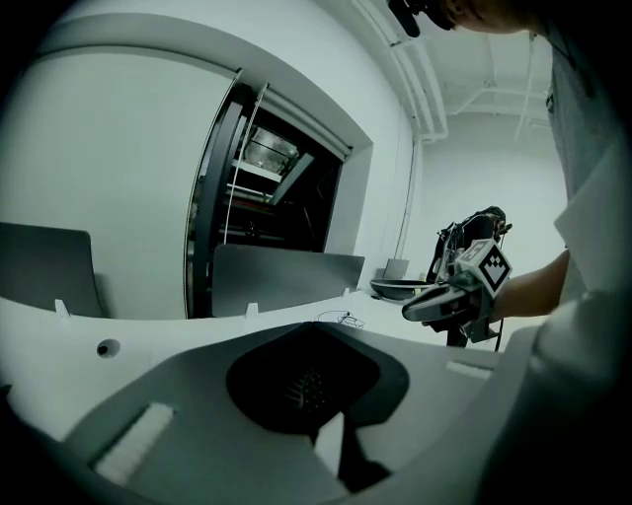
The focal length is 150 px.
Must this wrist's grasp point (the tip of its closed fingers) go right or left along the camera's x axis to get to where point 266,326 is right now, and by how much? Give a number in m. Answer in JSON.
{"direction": "left", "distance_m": 0.164}

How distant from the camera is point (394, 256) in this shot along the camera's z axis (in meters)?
1.67

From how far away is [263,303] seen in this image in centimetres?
50.2

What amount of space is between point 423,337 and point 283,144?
125.4 cm

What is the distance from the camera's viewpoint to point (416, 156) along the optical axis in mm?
1535

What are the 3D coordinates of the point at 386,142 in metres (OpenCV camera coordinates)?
(0.596, -0.872, 0.992)

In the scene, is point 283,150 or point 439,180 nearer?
point 283,150

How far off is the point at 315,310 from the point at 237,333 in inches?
13.64

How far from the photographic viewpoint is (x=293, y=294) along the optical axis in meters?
0.59

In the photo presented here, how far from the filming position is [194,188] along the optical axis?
43.4 centimetres

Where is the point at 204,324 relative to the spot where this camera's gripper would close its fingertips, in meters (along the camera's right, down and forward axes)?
(-0.341, 0.178, 0.258)

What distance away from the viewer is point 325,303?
719 mm

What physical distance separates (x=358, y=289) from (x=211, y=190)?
3.455 ft

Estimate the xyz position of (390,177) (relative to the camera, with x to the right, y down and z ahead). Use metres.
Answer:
(0.670, -0.629, 1.141)

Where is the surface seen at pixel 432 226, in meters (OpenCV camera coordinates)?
(1.537, -0.294, 1.627)

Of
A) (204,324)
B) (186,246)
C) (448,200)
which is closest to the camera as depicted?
(204,324)

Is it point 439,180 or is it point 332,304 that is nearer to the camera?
point 332,304

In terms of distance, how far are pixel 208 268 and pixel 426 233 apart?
2256 mm

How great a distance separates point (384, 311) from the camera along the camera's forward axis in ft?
2.41

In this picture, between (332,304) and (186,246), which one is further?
(332,304)

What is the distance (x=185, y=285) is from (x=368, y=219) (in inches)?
42.88

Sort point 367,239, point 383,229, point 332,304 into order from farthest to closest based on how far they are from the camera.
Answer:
point 383,229 > point 367,239 > point 332,304

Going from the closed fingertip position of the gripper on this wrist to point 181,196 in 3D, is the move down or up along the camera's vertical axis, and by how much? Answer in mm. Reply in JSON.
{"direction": "up", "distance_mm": 237}

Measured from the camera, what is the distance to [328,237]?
1.09 meters

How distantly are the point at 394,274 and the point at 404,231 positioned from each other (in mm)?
639

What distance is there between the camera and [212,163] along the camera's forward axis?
50.5cm

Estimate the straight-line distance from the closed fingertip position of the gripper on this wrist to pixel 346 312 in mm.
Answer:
625
